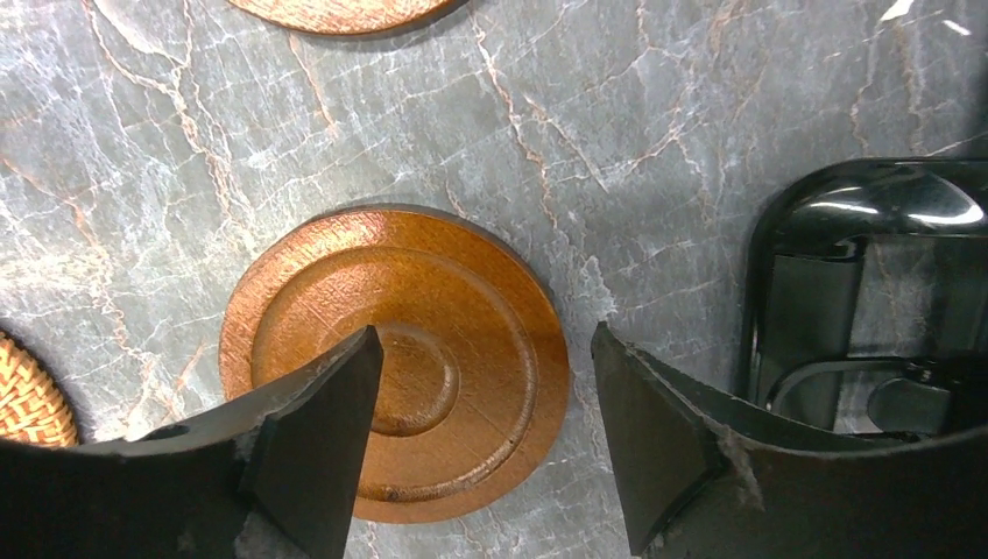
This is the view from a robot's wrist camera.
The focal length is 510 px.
Q: Quick one: fingertip distance to the brown coaster at (400, 268)?
Options: 1.3 inches | 0.8 inches
A: 1.3 inches
Q: i need the depth for the woven coaster at (35, 414)
Options: 12.3 inches | 3.5 inches | 6.6 inches | 23.1 inches
A: 6.6 inches
Q: To grab the woven coaster at (35, 414), do I steer left or right?
Options: right | left
A: left
